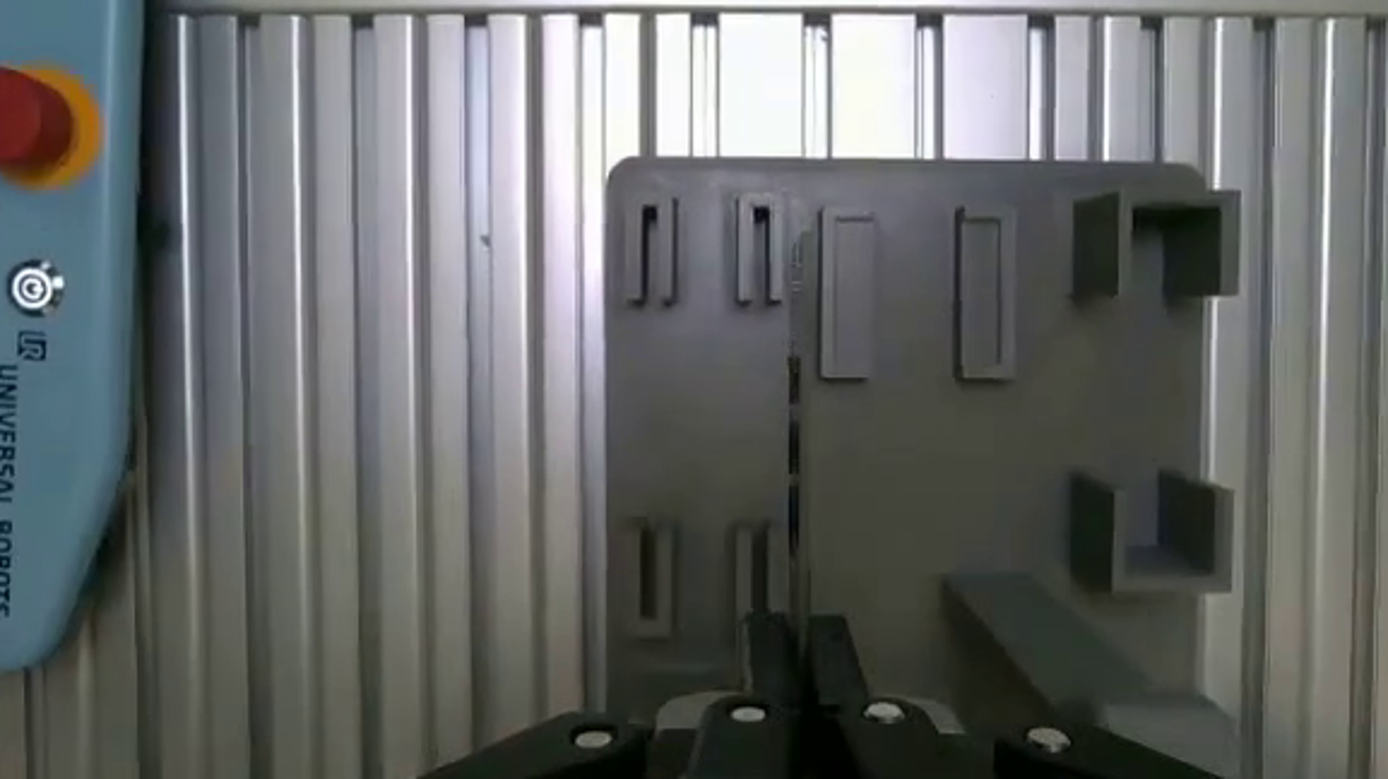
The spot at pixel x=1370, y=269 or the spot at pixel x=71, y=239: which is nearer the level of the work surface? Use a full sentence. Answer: Of the spot at pixel x=1370, y=269 and the spot at pixel x=71, y=239, the spot at pixel x=1370, y=269 is lower.
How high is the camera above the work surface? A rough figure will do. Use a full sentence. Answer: The lens's height over the work surface is 334 mm.
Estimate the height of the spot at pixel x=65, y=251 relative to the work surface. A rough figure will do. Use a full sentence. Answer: Measured up from the work surface, the spot at pixel x=65, y=251 is at 39 mm.
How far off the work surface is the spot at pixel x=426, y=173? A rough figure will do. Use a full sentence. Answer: The spot at pixel x=426, y=173 is 0 mm above the work surface.
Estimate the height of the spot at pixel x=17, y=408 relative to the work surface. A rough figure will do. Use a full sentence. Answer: The spot at pixel x=17, y=408 is 38 mm above the work surface.
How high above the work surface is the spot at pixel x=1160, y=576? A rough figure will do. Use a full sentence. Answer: Relative to the work surface, the height of the spot at pixel x=1160, y=576 is 42 mm.
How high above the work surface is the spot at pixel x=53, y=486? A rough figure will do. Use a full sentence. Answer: The spot at pixel x=53, y=486 is 38 mm above the work surface.
